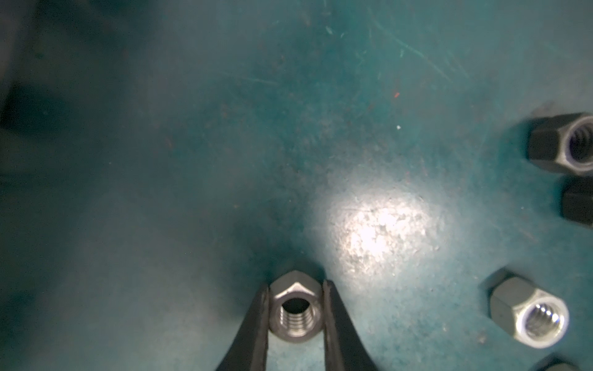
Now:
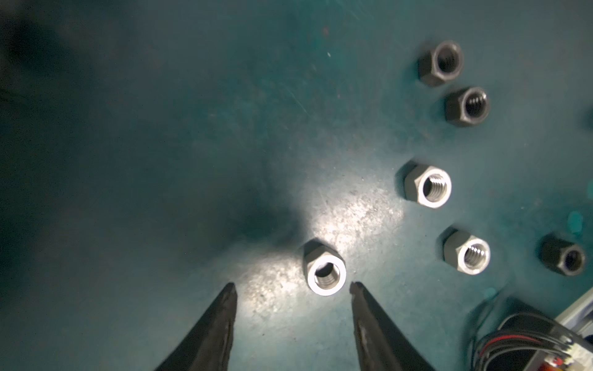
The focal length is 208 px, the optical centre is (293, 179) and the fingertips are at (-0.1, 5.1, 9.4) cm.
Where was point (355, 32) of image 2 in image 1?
[435, 94]
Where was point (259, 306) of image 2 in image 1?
out of view
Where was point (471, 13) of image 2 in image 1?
out of view
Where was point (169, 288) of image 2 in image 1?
out of view
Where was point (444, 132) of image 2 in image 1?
[556, 232]
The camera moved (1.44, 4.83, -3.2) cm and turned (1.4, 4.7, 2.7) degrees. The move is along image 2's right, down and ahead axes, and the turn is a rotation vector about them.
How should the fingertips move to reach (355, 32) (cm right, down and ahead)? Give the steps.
Same point in image 1: (435, 94)
Lens distortion: small, but non-square pixels can throw off triangulation
Estimated depth ≈ 12.3 cm
Right of the camera ≈ 3.7 cm
Down from the camera ≈ -8.1 cm
Offset = (right, down, depth) − fingertips = (3.7, -8.1, 12.3) − (-0.1, 5.1, 9.4) = (3.8, -13.2, 2.9) cm
Between the fingers? no
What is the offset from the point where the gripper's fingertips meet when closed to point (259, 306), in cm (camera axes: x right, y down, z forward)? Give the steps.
Same point in image 1: out of view, so can't triangulate
Estimated depth ≈ 13.2 cm
Right of the camera ≈ -2.1 cm
Down from the camera ≈ 7.5 cm
Offset = (right, down, depth) − fingertips = (-2.1, 7.5, 13.2) − (-0.1, 5.1, 9.4) = (-2.0, 2.4, 3.8) cm
Between the fingers? no
